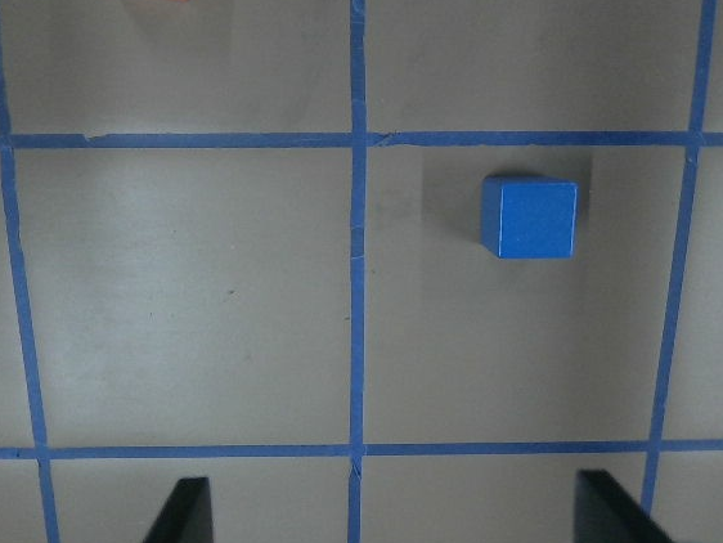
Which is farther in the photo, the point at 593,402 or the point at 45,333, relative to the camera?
the point at 593,402

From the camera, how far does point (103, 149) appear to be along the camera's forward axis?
41.0cm

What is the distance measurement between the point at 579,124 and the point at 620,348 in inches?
6.74

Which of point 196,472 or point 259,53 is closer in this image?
point 259,53

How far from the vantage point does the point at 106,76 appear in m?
0.399

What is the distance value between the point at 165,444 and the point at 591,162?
1.247 ft

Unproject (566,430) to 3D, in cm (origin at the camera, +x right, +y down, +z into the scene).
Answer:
(16.0, 12.4, 47.3)

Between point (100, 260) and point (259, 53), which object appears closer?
point (259, 53)

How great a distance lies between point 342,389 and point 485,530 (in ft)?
0.559

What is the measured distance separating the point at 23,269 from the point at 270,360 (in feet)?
0.624

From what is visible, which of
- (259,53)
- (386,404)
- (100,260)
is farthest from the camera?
(386,404)

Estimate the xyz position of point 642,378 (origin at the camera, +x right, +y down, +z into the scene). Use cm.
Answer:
(21.6, 8.3, 46.6)

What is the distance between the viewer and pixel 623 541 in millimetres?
120

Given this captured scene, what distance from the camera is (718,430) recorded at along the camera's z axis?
479 mm

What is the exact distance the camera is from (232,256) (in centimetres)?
43.0

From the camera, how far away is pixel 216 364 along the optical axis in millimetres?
448

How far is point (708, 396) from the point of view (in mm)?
472

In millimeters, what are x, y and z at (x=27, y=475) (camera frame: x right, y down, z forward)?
(-262, 160, 461)

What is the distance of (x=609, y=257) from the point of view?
44.3 cm

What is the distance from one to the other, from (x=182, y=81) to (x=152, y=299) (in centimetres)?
15.6

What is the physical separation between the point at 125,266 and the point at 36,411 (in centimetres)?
13.6

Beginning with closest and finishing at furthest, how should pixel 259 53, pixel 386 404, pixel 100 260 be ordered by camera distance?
pixel 259 53, pixel 100 260, pixel 386 404

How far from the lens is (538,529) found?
19.35 inches
